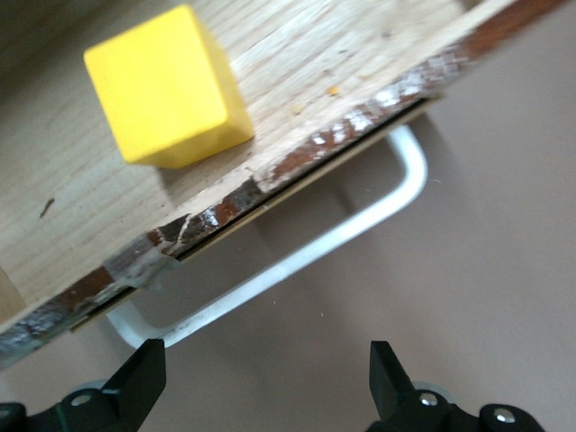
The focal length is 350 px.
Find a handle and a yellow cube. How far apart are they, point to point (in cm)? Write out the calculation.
Handle: pixel (361, 221), depth ≈ 15.6 cm
Yellow cube: pixel (166, 85), depth ≈ 14.0 cm
Difference in the image plane ≈ 9.9 cm
Depth difference = 15.6 - 14.0 = 1.6 cm
Total distance = sqrt(difference in the image plane^2 + depth difference^2) = sqrt(9.9^2 + 1.6^2) = 10.0 cm
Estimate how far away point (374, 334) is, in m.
0.305
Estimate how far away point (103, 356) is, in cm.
34.4
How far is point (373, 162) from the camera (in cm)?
29.6
